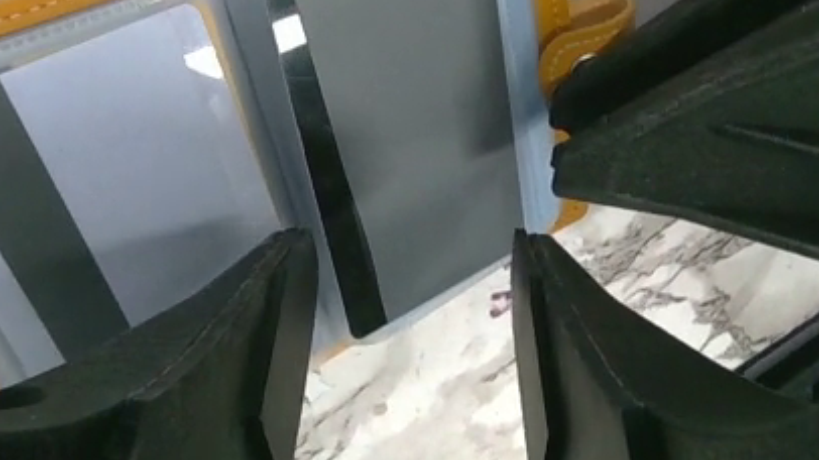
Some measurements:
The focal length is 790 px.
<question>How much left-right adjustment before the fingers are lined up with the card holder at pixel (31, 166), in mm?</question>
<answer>68 mm left.</answer>
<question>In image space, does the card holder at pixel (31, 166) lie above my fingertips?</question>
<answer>Yes.</answer>
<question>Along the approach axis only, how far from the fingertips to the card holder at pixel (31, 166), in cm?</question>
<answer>Approx. 0.7 cm.</answer>
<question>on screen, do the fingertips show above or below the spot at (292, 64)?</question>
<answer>Below.</answer>
